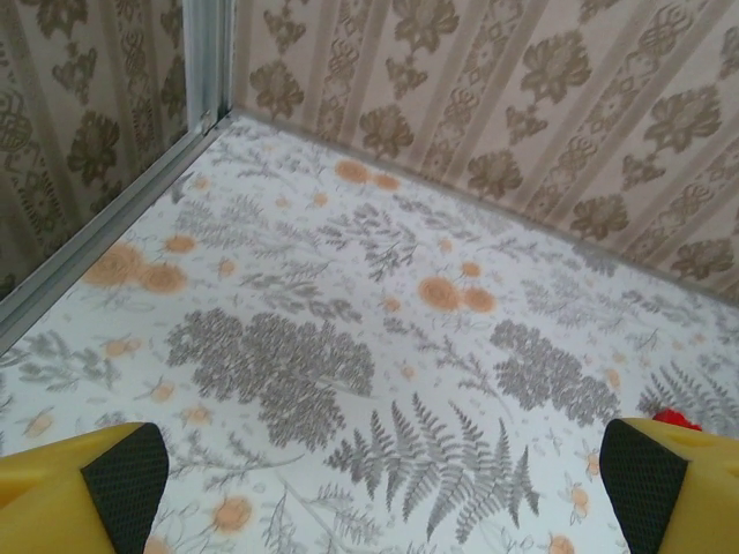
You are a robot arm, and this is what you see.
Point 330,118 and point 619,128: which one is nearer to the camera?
Point 619,128

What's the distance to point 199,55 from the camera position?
Roughly 48.7cm

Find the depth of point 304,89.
Roughly 53.1cm

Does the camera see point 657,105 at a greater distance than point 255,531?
Yes

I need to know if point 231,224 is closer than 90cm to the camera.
Yes

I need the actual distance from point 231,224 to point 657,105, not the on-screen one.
Roughly 43.6cm

